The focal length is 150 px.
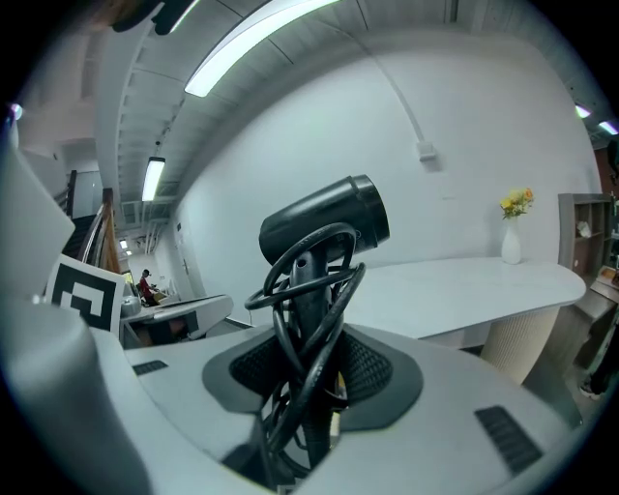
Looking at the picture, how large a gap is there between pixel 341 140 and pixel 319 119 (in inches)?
9.68

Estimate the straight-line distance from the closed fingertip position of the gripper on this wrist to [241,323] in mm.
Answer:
2093

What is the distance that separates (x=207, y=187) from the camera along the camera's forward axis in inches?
60.22

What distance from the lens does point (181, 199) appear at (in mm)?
2067

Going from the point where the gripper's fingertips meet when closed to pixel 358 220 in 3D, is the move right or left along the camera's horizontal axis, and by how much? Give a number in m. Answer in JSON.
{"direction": "right", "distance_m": 0.044}

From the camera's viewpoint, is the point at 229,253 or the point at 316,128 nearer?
the point at 316,128

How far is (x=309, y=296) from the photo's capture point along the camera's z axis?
9.9 cm

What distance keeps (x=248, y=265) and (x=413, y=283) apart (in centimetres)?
135.0

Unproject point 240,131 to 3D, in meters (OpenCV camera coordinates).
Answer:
(-0.703, -1.160, 1.126)

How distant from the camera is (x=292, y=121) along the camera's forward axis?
0.875m

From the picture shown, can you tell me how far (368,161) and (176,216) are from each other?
3466 mm

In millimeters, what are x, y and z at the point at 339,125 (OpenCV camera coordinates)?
(175, -778, 743)

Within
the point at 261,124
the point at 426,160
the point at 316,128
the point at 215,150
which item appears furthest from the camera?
the point at 215,150

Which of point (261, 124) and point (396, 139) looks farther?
point (261, 124)

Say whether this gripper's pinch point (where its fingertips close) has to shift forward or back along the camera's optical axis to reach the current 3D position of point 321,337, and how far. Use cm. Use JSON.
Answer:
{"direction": "back", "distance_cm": 2.5}

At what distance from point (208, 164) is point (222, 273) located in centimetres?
138.7

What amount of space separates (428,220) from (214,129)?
241.0 cm

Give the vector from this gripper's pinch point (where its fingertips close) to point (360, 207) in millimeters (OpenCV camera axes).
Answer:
(45, -86, 3)

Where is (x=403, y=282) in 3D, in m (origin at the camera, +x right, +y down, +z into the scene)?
(0.378, 0.136, 0.539)

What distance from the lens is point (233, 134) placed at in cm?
117.7

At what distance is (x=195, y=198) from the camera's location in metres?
1.735

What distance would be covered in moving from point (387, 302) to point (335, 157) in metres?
0.836

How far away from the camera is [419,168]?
2.007 feet

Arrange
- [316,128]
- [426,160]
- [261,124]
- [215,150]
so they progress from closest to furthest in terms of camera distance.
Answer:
[426,160]
[316,128]
[261,124]
[215,150]

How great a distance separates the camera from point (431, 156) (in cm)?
54.6

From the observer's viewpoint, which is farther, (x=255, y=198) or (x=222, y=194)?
(x=222, y=194)

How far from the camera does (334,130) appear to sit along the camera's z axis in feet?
2.518
